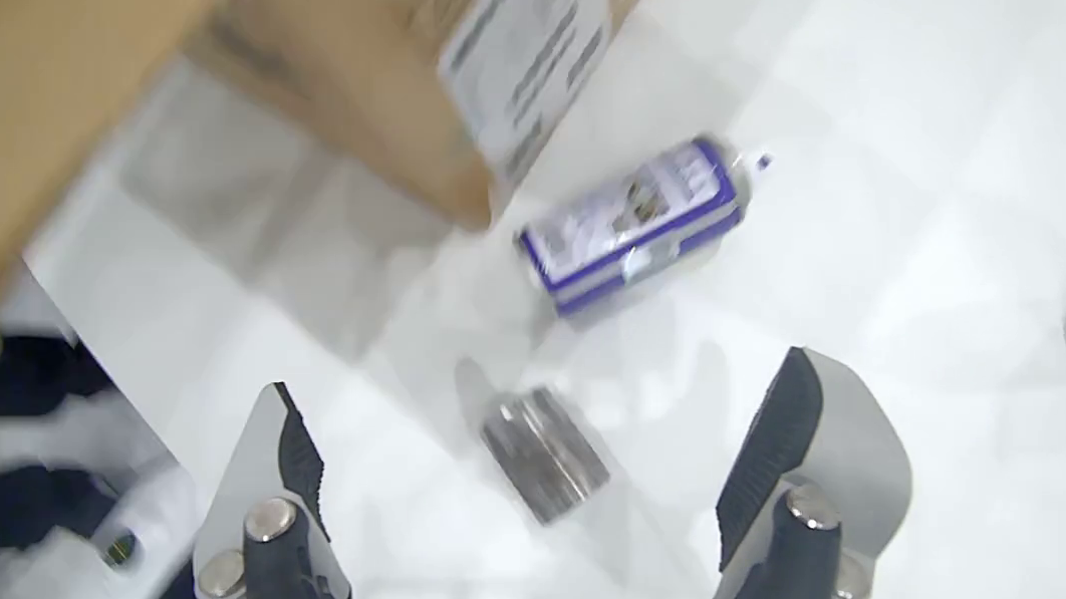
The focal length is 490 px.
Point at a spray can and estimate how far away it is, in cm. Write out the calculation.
Pixel: (691, 196)
Endpoints: (628, 175), (675, 261)
Span in the image = sqrt((675 - 628)^2 + (261 - 175)^2) = 98 px
True span ≈ 4.2 cm
Depth = focal length * true span / span in the image = 490 * 4.2 / 98 = 21.0 cm
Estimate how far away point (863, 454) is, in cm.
8.0
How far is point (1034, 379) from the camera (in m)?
0.204
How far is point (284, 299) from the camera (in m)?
0.274
